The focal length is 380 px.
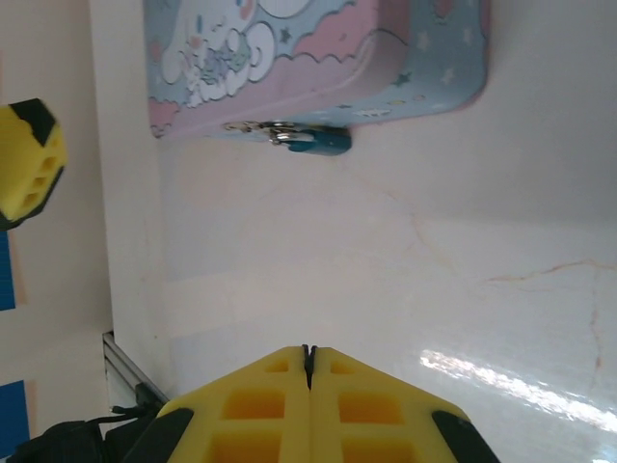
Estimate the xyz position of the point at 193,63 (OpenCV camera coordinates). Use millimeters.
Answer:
(-54, -81, 180)

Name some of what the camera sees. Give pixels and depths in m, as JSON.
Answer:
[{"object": "tin box", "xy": [318, 58], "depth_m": 0.118}, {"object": "padlock", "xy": [318, 142], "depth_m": 0.195}]

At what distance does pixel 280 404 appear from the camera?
7.1cm

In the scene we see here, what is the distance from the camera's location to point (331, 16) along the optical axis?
112 millimetres

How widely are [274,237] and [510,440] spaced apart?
17.7 cm

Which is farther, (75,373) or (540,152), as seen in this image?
(75,373)

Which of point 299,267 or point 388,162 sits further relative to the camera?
point 299,267

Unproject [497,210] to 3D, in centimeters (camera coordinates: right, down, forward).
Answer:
(7.7, -0.8, 15.2)

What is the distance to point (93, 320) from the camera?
0.693 meters

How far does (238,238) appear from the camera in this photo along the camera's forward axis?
1.007 feet

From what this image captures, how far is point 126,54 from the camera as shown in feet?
1.566

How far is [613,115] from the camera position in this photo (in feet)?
0.402

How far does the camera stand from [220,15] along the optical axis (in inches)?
6.23

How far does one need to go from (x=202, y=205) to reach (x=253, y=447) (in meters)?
0.309

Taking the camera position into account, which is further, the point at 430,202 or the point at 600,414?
the point at 430,202

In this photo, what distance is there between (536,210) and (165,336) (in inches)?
16.91

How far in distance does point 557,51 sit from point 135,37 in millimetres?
462

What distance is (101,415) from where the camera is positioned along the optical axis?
0.716 metres
